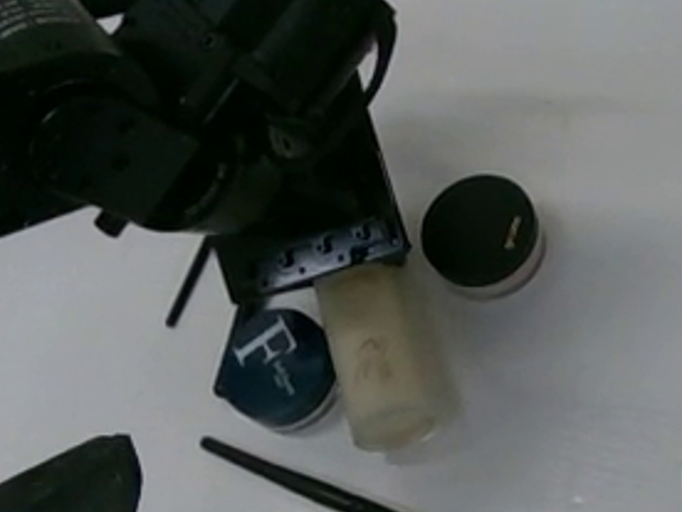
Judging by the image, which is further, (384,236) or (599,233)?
(599,233)

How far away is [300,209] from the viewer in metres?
0.428

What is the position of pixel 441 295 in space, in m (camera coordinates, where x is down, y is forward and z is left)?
(0.022, 0.527, -0.055)

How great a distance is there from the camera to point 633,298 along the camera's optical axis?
0.482 metres

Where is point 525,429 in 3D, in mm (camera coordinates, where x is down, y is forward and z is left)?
(86, 474, -92)

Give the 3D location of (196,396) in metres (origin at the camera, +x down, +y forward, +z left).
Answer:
(0.081, 0.562, 0.082)

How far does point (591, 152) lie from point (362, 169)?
0.155m

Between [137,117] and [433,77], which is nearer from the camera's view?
[137,117]

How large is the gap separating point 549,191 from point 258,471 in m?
0.219

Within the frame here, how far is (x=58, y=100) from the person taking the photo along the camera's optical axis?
11.87 inches

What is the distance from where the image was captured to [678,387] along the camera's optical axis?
452 millimetres

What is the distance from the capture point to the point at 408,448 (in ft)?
1.623

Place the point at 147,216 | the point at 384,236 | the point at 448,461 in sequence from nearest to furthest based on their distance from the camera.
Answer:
the point at 147,216, the point at 384,236, the point at 448,461

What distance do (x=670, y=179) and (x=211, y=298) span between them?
0.274 m

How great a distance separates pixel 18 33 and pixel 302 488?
284 millimetres

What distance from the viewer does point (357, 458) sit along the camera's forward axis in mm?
504

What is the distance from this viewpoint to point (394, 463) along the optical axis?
1.622ft

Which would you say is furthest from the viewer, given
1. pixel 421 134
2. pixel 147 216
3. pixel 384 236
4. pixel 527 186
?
pixel 421 134

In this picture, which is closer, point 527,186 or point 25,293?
point 527,186

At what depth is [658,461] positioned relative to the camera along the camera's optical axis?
440mm

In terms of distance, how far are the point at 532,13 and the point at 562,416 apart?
10.05 inches

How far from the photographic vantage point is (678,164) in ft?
1.658

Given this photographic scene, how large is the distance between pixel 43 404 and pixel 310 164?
297mm
